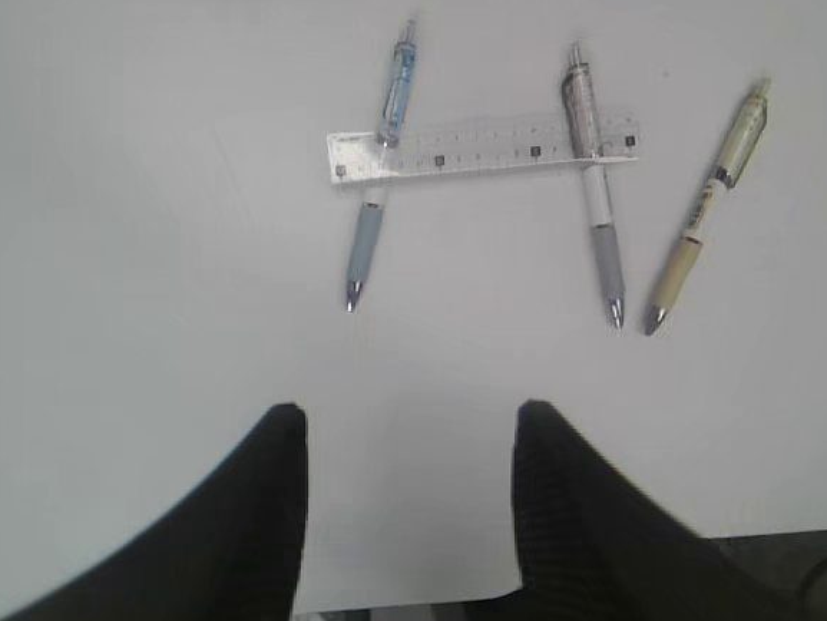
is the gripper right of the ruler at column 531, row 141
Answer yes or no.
no

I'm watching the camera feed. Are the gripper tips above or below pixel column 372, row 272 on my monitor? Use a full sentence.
The gripper tips appear below pixel column 372, row 272 in the photo.

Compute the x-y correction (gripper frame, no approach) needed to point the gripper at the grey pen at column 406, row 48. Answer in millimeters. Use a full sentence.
To center the grey pen at column 406, row 48 on the tool axis, the gripper moves 1 mm to the left and 49 mm up.

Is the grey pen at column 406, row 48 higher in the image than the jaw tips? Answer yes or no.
Yes.

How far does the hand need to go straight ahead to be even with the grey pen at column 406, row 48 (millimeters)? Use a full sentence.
Along where the gripper points, the separation between its tips and the grey pen at column 406, row 48 is 270 mm.

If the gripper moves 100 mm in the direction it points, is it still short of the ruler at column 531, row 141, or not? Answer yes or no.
yes

